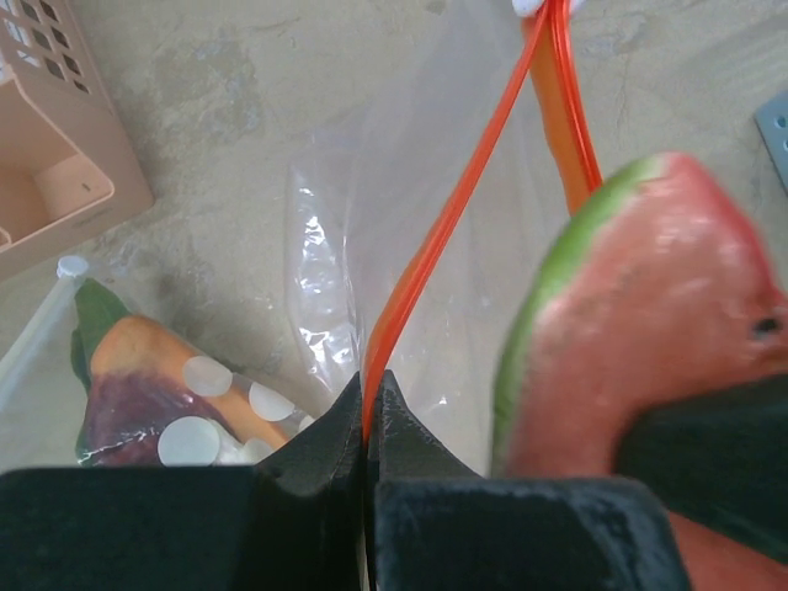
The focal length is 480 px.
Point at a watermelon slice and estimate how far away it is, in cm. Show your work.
Pixel: (655, 307)
Endpoints: (495, 394), (758, 236)
Span in pixels = √((758 − 495)² + (394 − 236)²) = 307 px
Real span ≈ 4.2 cm
Depth = focal length × real span / span in pixels = 480 × 4.2 / 307 = 6.6 cm
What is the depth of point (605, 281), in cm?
6.5
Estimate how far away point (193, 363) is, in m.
0.274
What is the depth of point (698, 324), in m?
0.064
